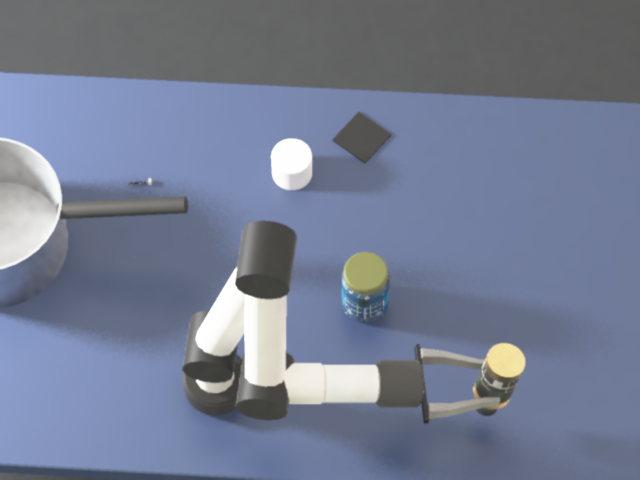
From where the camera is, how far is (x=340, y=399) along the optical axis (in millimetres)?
2987

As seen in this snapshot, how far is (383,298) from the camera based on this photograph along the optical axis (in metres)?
3.145

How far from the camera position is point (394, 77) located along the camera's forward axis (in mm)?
4183

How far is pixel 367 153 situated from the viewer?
3308mm

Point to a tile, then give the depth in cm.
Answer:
(361,137), 332.0 cm

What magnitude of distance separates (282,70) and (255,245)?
1438 mm

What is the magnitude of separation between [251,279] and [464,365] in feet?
1.279

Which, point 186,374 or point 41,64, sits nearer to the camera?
point 186,374

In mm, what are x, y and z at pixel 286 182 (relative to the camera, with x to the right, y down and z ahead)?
(-45, -78, 3269)

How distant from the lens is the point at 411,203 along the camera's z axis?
3275mm

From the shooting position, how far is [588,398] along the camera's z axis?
313.8 centimetres

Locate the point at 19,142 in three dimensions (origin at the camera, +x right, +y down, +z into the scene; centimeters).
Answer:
(-39.8, -12.9, 319.3)

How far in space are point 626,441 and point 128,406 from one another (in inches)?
25.49

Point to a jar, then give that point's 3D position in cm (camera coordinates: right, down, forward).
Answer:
(365,287), at (5.9, 6.1, 310.9)

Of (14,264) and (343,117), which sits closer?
(14,264)

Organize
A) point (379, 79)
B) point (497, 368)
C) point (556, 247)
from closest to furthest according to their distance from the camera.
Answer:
point (497, 368) → point (556, 247) → point (379, 79)

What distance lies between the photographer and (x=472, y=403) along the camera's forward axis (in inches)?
118.33

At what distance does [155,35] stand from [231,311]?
1420mm

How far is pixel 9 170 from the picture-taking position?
10.706 feet
